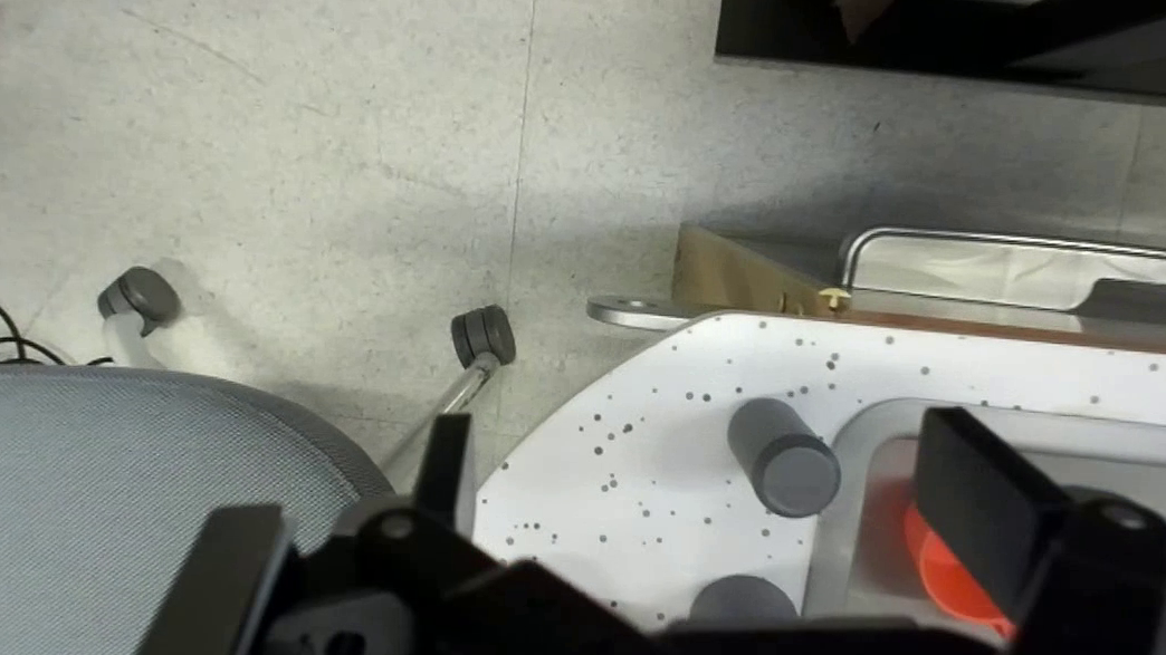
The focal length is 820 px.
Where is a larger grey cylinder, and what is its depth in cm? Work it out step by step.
Pixel: (786, 458)
Edge pixels: (752, 484), (811, 431)
Size in the image = √((811 − 752)² + (484 − 431)²) = 79 px
Real size ≈ 2.5 cm
Depth = focal length × real size / size in the image = 820 × 2.5 / 79 = 25.9 cm
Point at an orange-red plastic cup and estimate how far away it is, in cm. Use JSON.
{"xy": [959, 603], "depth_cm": 33.8}
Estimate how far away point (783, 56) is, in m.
0.787
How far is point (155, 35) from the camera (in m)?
0.855
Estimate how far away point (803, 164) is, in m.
0.813
